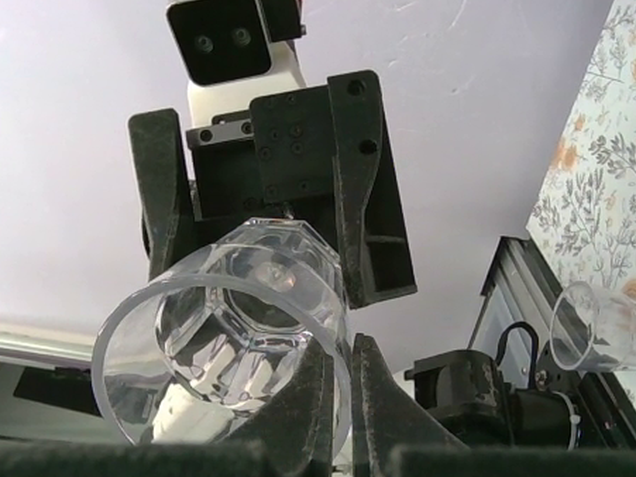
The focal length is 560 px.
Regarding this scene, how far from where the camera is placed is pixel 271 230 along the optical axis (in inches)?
6.74

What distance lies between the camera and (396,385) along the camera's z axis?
10.2 cm

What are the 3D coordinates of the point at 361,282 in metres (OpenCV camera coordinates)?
(0.014, 0.014, 0.178)

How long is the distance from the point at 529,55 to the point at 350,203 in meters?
0.529

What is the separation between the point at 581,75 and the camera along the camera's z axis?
2.100ft

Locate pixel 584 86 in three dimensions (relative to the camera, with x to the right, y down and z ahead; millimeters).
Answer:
(291, -166, 597)

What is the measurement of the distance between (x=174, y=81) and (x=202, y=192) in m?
0.456

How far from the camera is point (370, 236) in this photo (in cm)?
24.1

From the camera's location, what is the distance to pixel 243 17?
0.259 m

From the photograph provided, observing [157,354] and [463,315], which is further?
[463,315]

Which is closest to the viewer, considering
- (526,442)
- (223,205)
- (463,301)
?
(223,205)

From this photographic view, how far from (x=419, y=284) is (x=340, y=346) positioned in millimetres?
667

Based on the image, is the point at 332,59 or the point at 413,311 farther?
the point at 413,311

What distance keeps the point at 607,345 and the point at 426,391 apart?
0.160 m

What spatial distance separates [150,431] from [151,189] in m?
0.116

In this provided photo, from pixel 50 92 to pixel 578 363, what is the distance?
654mm

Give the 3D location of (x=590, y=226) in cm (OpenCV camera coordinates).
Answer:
(26.5, -1.2, 52.3)

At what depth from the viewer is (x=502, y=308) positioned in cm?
71.2

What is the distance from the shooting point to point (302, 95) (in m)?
0.258

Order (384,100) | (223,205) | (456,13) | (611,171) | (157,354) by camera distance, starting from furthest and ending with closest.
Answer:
(384,100), (456,13), (611,171), (223,205), (157,354)

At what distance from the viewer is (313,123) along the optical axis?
25.6 cm

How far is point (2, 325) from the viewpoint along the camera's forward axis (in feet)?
2.826
